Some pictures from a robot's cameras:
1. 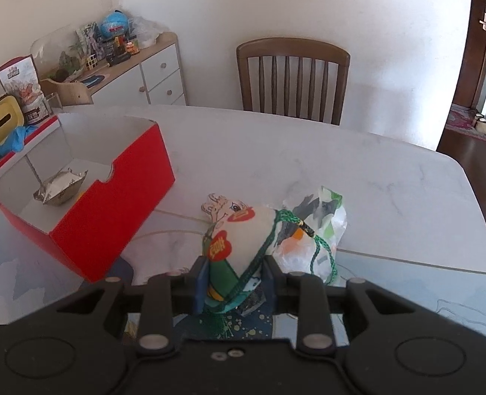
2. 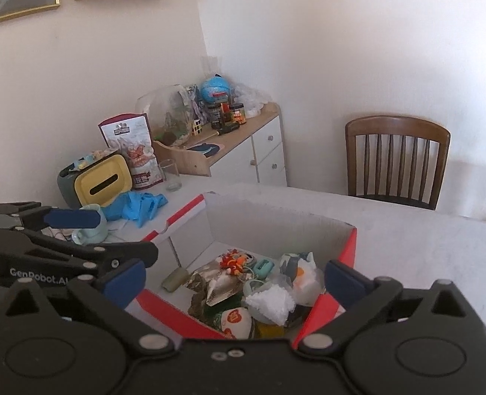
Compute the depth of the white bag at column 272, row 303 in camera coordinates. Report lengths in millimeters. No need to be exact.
Somewhere near 284 mm.
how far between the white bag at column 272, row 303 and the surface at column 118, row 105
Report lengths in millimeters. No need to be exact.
approx 852 mm
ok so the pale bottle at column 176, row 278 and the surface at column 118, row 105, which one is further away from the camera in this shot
The surface at column 118, row 105 is the farther one.
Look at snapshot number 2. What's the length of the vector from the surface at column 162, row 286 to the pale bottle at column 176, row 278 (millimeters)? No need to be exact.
26 mm or so.
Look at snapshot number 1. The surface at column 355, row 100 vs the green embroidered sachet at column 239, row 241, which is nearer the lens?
Looks like the green embroidered sachet at column 239, row 241.
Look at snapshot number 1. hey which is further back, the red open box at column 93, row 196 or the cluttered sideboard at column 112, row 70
The cluttered sideboard is more distant.
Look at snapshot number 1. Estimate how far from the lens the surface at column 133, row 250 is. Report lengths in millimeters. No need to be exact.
Roughly 334 mm from the viewpoint.
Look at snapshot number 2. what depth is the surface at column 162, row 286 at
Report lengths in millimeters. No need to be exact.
426 mm or so.
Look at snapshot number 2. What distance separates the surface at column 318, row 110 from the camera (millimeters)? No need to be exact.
It's about 1122 mm away.
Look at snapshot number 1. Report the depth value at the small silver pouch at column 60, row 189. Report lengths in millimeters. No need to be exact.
About 366 mm.
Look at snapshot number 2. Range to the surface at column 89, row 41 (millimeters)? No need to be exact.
About 696 mm from the camera.
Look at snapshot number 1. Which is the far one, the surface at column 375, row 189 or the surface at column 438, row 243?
I think the surface at column 375, row 189.
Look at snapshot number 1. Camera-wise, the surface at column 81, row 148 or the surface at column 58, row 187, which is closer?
The surface at column 58, row 187 is nearer the lens.
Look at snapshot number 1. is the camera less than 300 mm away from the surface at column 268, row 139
no
